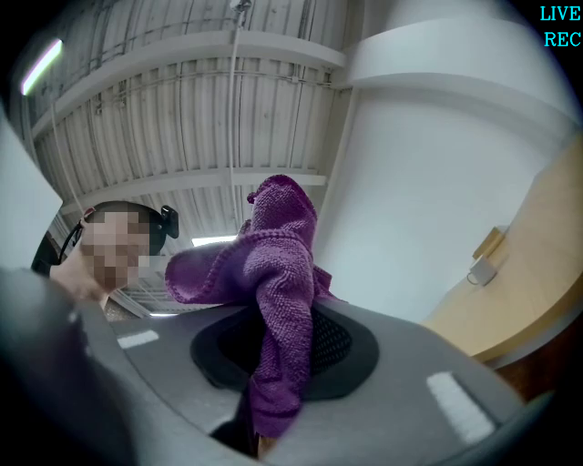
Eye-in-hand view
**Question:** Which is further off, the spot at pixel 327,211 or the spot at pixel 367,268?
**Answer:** spot at pixel 327,211

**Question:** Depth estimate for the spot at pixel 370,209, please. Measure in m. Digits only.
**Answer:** 1.36

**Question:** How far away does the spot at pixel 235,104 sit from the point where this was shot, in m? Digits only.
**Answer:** 1.21

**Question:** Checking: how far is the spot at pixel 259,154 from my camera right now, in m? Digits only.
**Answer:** 1.69

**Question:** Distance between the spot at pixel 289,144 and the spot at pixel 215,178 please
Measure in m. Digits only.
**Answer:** 1.06

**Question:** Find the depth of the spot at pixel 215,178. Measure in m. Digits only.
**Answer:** 1.50

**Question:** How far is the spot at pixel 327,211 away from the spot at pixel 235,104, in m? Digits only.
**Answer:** 1.91

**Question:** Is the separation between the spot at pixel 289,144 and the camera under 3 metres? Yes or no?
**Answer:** Yes

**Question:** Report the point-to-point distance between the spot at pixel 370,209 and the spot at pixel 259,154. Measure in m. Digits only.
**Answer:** 1.53

